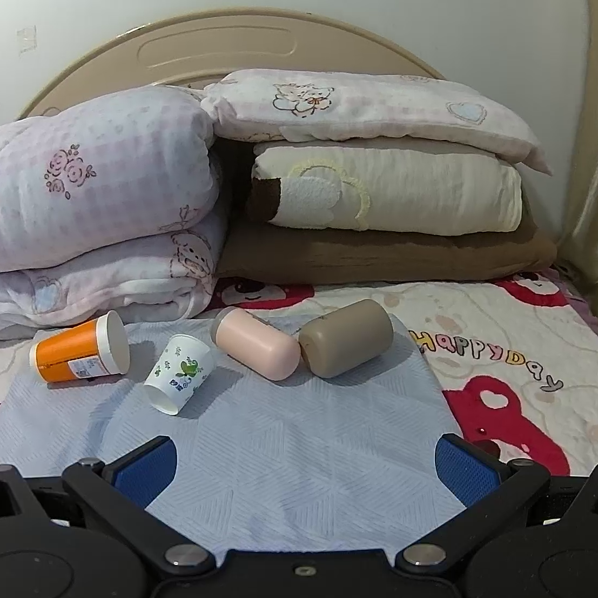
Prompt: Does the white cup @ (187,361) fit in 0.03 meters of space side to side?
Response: no

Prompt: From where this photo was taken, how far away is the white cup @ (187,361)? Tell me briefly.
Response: 0.449 meters, roughly.

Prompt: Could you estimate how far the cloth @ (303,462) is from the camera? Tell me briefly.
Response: It's 0.410 meters away.

